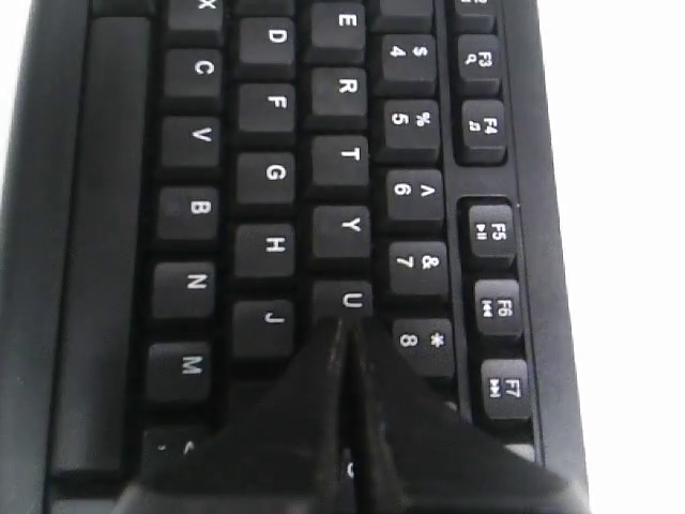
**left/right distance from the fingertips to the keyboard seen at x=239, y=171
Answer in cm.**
left 2.7 cm

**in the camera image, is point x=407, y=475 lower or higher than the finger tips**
lower

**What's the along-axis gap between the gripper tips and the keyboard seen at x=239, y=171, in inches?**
1.2 in

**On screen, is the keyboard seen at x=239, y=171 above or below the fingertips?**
above

